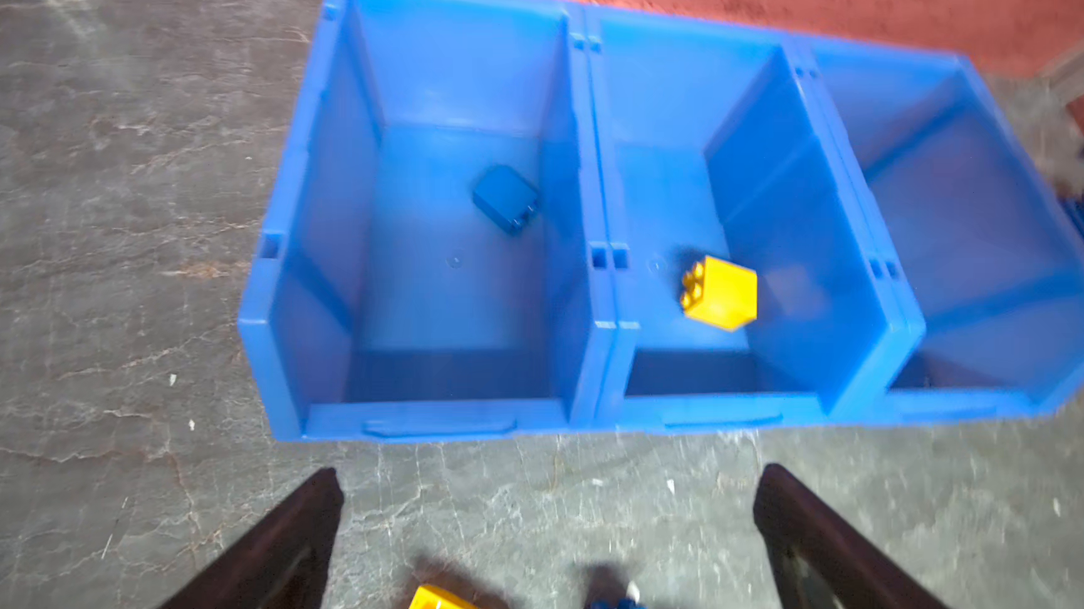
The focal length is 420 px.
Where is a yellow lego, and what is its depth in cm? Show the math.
Pixel: (717, 298)
Opposite edges: (710, 324), (731, 263)
Size in the image = √((731 − 710)² + (324 − 263)²) = 65 px
Real size ≈ 4.4 cm
Distance = focal length × real size ÷ size in the image = 420 × 4.4 ÷ 65 = 28.4 cm
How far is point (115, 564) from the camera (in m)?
0.211
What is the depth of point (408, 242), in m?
0.303
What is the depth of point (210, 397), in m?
0.247
